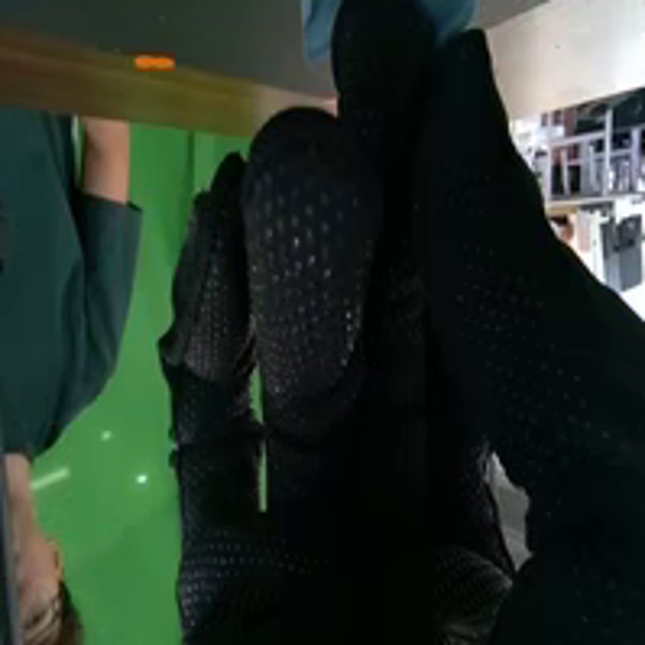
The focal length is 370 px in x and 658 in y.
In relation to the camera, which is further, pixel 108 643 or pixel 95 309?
pixel 108 643

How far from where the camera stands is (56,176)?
0.654m

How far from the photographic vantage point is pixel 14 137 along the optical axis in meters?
0.587

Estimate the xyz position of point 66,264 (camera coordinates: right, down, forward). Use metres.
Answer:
(-0.471, -0.061, 0.683)

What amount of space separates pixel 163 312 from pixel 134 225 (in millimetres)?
457

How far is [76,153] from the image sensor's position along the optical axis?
28.00 inches

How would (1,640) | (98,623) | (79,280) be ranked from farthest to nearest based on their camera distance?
1. (98,623)
2. (79,280)
3. (1,640)

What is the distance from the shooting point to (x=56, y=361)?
0.699 metres

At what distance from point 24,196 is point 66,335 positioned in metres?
0.161

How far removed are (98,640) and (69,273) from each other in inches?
30.09

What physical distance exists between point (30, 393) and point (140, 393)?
519 millimetres

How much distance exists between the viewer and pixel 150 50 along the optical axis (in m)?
0.253

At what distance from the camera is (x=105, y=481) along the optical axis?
1.120 meters

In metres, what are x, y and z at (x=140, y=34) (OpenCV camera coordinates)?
(-0.117, -0.105, 0.237)

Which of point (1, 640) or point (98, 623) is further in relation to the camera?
point (98, 623)

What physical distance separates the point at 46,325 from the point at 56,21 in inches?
23.09

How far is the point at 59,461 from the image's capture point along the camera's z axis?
102.7 centimetres

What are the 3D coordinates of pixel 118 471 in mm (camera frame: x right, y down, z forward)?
(-629, 259, 1147)

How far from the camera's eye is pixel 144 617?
122.9 cm

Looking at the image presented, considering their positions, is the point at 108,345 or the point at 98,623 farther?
the point at 98,623

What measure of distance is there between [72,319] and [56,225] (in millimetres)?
106

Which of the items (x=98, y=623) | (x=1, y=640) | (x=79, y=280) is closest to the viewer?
(x=1, y=640)

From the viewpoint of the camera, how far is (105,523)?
3.699 feet
